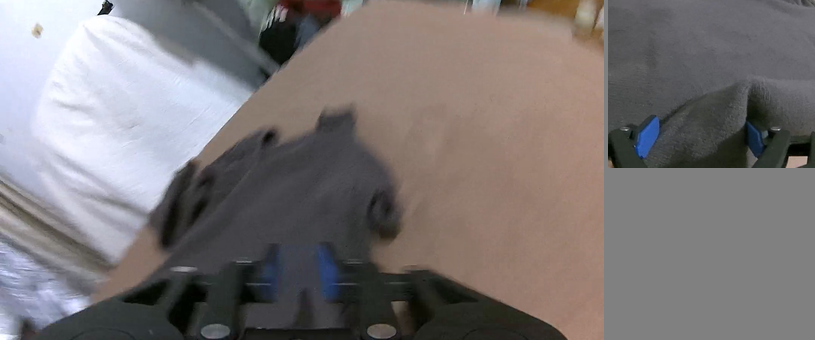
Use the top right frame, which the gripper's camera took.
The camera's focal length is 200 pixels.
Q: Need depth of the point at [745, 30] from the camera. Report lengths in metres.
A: approximately 0.309 m
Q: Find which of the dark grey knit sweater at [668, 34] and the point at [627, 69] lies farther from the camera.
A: the dark grey knit sweater at [668, 34]
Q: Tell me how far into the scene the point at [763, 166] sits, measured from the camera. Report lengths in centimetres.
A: approximately 7.1 cm
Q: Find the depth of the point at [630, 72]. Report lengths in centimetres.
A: approximately 21.6 cm
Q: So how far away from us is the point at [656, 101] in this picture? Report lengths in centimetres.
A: approximately 20.0 cm
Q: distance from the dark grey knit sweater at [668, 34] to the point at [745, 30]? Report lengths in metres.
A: approximately 0.122 m
